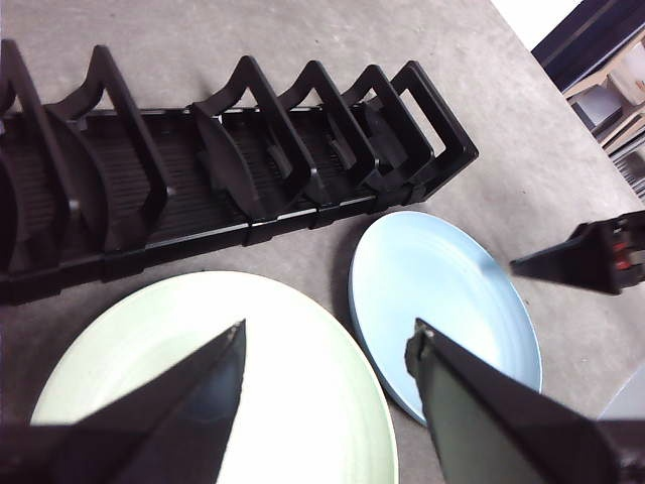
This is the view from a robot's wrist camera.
<question>What's the range from the camera to the surface at column 626, row 202 in centimetres? Roughly is fine. Don't use digits.</question>
<answer>Seventy-eight centimetres.</answer>
<question>How far away does the surface at column 65, row 418 sit from the point where this was shot in centimetres? Roughly is fine. Don't use digits.</question>
<answer>Twenty-two centimetres.</answer>
<question>distance from camera to the surface at column 525, row 122 in centimetres? Roughly is fine. Don't use digits.</question>
<answer>Seventy-two centimetres.</answer>
<question>How far does the camera sit from the surface at column 221, row 322 in centimetres? Roughly is fine. Don't use digits.</question>
<answer>Twenty-nine centimetres.</answer>
<question>Not the pixel distance, the real one: how far is the surface at column 561, row 172 from the surface at column 65, row 418 in centimetres? Roughly is fine. Don't use digits.</question>
<answer>Seventy centimetres.</answer>
